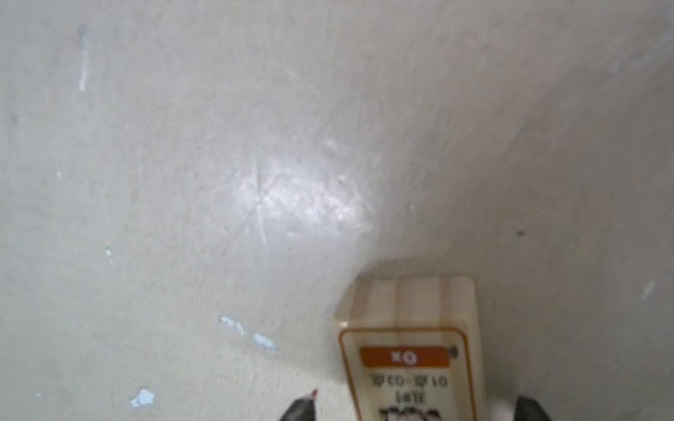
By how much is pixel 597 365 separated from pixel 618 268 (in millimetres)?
24

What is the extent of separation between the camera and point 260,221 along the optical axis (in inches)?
3.88

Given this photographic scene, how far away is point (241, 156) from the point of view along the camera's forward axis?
0.093 meters

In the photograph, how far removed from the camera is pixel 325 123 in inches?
3.28

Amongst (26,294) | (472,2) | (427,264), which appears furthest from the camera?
(26,294)

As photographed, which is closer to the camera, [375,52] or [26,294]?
[375,52]

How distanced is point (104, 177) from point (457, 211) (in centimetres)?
8.4

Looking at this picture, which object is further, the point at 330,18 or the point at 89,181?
the point at 89,181

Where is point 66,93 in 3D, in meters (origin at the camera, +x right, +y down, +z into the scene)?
(-0.058, -0.025, 0.102)

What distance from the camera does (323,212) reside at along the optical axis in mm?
92

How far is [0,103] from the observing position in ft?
0.359

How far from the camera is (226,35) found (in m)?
0.083

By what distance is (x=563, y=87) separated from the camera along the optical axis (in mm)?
65

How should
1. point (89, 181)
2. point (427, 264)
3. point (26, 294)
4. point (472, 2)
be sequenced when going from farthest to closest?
point (26, 294) > point (89, 181) > point (427, 264) > point (472, 2)

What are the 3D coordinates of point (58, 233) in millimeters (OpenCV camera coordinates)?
(-70, 5, 121)

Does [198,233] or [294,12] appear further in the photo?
[198,233]

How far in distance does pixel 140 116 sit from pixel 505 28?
79mm

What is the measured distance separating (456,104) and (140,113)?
6.9 centimetres

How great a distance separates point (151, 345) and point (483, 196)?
102 millimetres

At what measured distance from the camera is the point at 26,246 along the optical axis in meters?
0.127

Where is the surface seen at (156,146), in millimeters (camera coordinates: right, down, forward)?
(-39, -14, 100)

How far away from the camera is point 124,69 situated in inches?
3.72

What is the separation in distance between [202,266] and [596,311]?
0.093 metres
